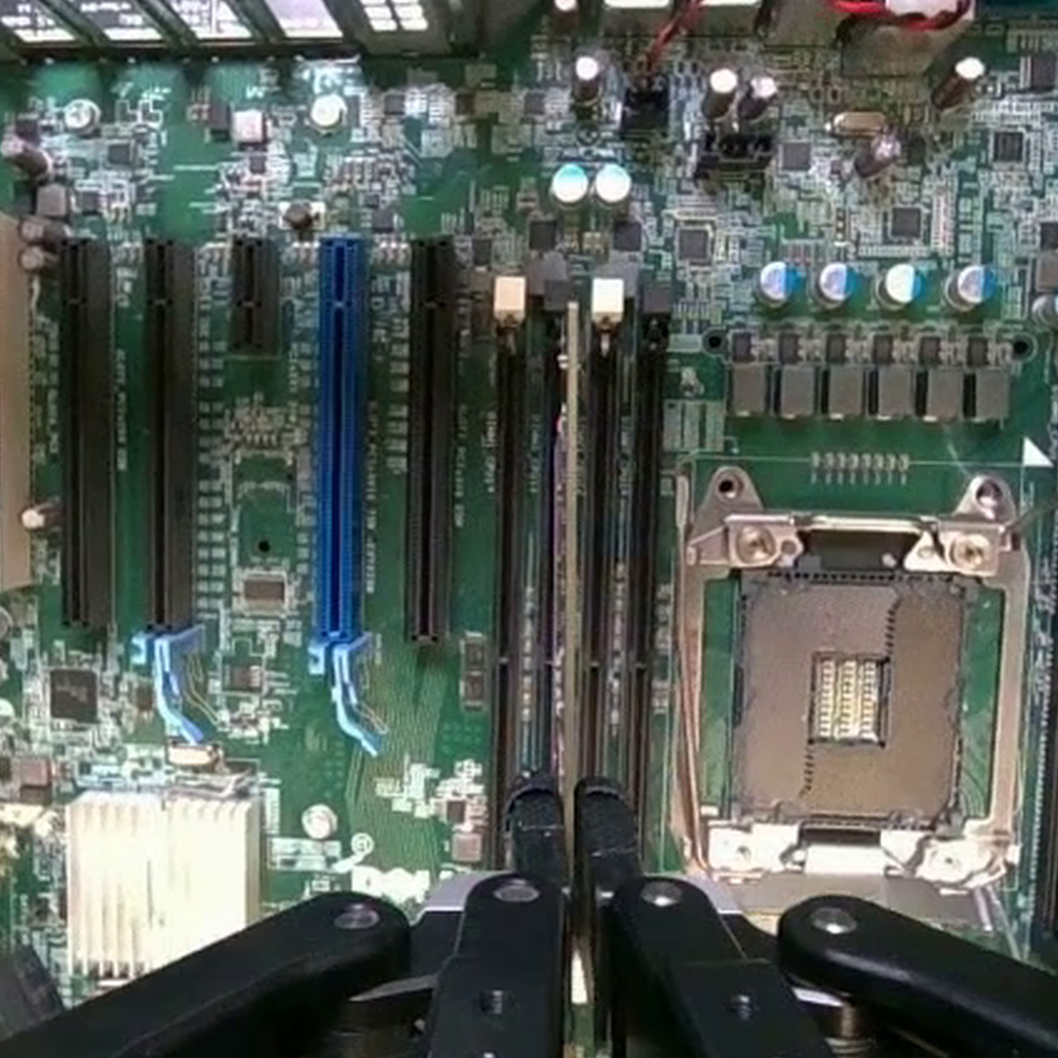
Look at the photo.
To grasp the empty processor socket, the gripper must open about 5.0 cm.
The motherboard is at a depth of 23.1 cm.
